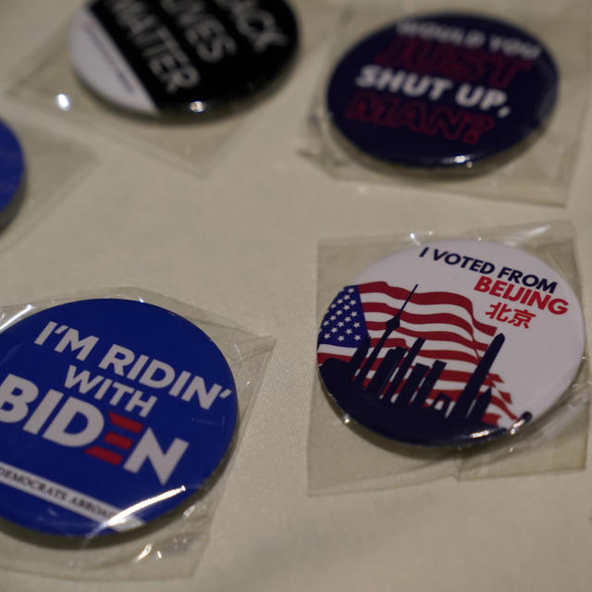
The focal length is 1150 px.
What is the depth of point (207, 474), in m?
0.23
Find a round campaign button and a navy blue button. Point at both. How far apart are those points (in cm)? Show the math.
Round campaign button: pixel (451, 342), depth ≈ 24.2 cm
Navy blue button: pixel (443, 91), depth ≈ 28.8 cm
Gap in the image plane ≈ 6.1 cm
Depth gap = 28.8 − 24.2 = 4.6 cm
Total distance = √(gap in the image plane² + depth gap²) = √(6.1² + 4.6²) = 7.6 cm
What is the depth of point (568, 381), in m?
0.24
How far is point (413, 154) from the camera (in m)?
0.28
